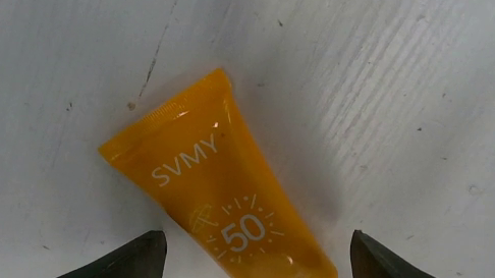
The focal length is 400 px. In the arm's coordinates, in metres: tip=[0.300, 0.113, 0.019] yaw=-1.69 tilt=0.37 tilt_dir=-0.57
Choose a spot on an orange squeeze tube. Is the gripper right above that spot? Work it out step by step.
Orange squeeze tube: pixel (193, 155)
Going straight down, the gripper lands at: (256, 238)
Error right in the image ~ -0.020 m
Error up in the image ~ 0.038 m
Image right, in the arm's axes = (cos(yaw), sin(yaw)) = (cos(-1.69), sin(-1.69)) = (-0.119, -0.993)
Image up, in the arm's axes = (-sin(yaw), cos(yaw)) = (0.993, -0.119)
Move = error right * image right + error up * image up = -0.020 * (-0.119, -0.993) + 0.038 * (0.993, -0.119) = (0.040, 0.015) m
Target = tip + move = (0.300, 0.113) + (0.040, 0.015) = (0.340, 0.128) m
Distance to move = sqrt(0.040**2 + 0.015**2) = 0.043 m
Lined up (within 0.02 m)? 0.043 >= 0.02, so no
